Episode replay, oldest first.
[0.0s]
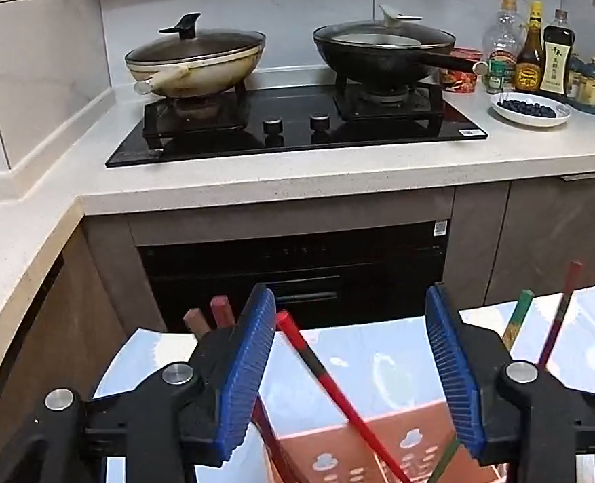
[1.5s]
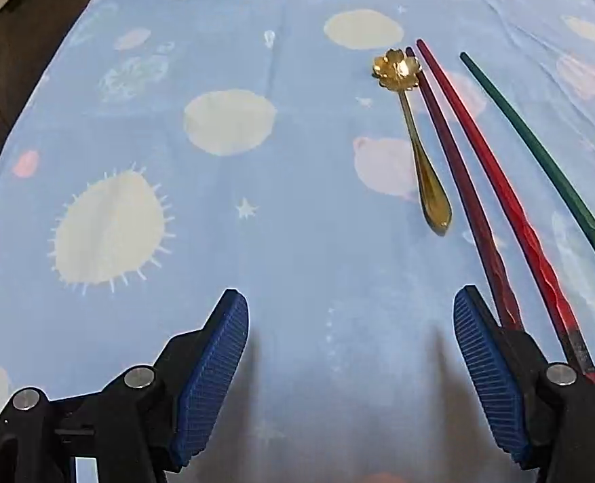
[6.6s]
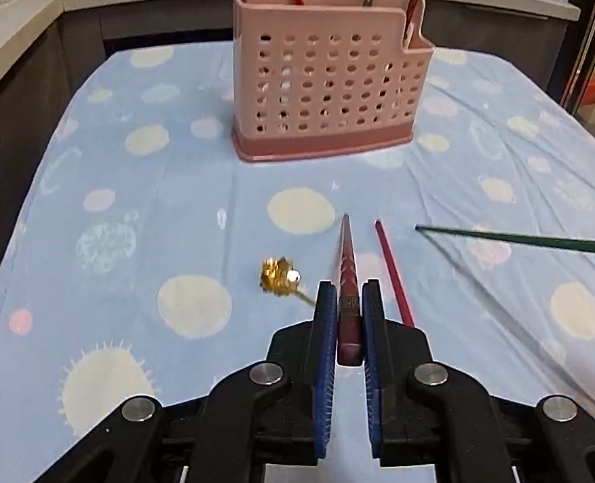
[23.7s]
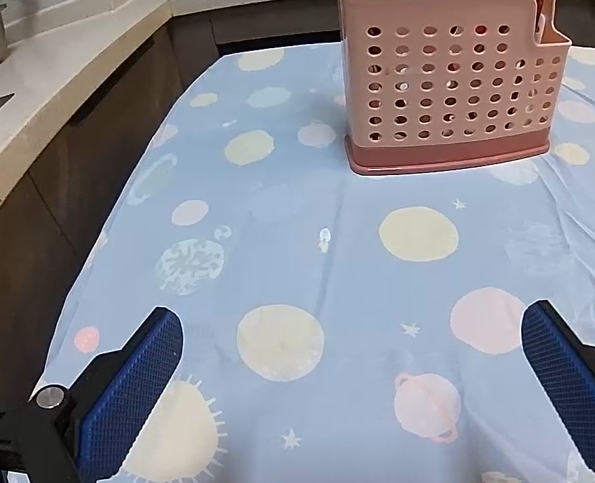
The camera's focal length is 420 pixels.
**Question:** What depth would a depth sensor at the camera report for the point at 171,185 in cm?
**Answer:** 35.1

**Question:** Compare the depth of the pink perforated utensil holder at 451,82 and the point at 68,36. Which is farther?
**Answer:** point at 68,36

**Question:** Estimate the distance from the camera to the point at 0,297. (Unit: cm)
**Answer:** 35.0

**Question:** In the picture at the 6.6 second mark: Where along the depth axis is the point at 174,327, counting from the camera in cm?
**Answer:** 25.7

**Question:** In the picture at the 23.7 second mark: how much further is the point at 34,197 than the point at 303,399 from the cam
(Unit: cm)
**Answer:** 20.3

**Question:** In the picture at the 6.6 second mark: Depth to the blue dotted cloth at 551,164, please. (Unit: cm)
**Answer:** 40.7

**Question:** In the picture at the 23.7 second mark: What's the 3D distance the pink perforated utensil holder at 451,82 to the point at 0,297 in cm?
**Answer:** 46.3

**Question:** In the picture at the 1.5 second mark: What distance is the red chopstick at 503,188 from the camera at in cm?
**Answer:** 17.4

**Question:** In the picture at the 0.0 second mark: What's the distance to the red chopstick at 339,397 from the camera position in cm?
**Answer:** 20.8

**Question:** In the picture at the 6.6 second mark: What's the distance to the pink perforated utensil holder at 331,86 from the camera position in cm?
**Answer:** 33.8

